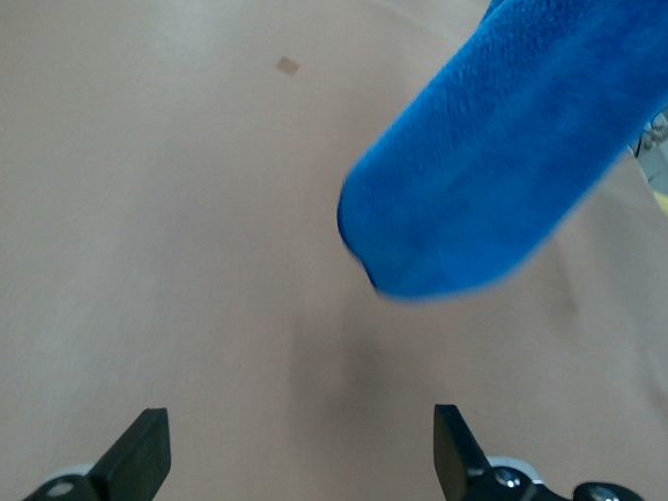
distance camera to the spot at pixel 648,413 ... 20 inches
camera depth of the spot at pixel 554,442 ... 17 inches
camera depth of the spot at pixel 19,218 ... 13 inches
the spot at pixel 338,115 distance from viewpoint ... 22 inches
camera range to the spot at pixel 299,96 ... 21 inches
depth to the spot at pixel 383,8 ... 30 inches
the spot at pixel 568,177 z distance from camera ... 8 inches
